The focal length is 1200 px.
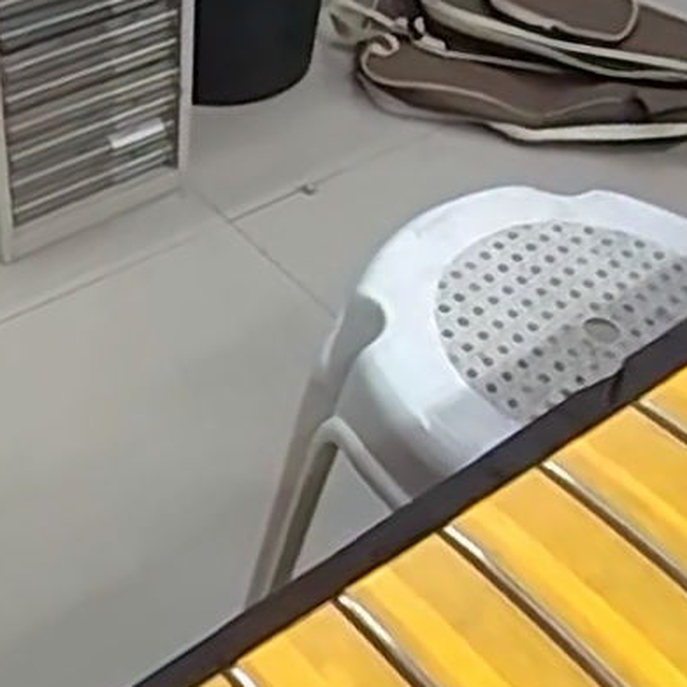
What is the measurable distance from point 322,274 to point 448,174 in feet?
1.111

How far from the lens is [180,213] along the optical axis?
1.566m

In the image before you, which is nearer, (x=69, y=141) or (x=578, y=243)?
(x=578, y=243)

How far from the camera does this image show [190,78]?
4.710 feet

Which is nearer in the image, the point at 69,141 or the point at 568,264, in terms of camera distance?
the point at 568,264

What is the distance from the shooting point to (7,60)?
4.218 feet

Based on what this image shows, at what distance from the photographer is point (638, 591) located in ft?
0.595

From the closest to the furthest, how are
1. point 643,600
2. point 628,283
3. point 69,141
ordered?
1. point 643,600
2. point 628,283
3. point 69,141

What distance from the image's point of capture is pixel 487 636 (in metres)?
0.174

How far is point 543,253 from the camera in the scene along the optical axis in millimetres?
845

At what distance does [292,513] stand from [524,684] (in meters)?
0.682

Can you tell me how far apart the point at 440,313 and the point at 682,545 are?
608 mm

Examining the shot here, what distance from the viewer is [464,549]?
0.184m

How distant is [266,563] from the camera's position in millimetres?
872

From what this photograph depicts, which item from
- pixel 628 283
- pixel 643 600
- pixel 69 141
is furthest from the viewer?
pixel 69 141

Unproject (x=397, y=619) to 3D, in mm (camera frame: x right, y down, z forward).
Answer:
(7, 38, 176)

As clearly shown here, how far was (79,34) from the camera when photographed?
130.4cm

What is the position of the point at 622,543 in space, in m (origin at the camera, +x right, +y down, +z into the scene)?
(0.041, 0.029, 0.186)

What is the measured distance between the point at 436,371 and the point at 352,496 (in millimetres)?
177

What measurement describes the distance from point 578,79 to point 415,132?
0.236m

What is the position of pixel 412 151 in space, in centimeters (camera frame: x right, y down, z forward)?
(9.6, -27.3, 169.8)

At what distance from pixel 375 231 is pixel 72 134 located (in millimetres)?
409
